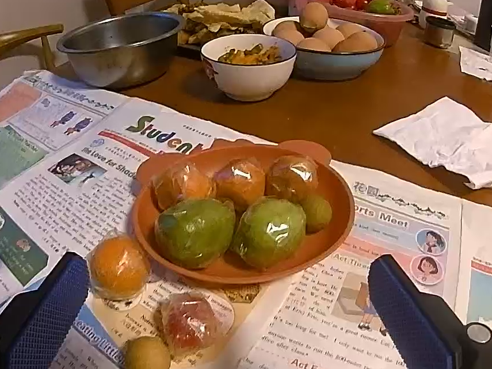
Please say whether the large green fruit at 195,232 appears left or right of the orange bowl at 329,177 in the photo.
Answer:
left
The large green fruit at 195,232 wider than 0.1 metres? Write 1 for yes and 0 for no.
Answer:
0
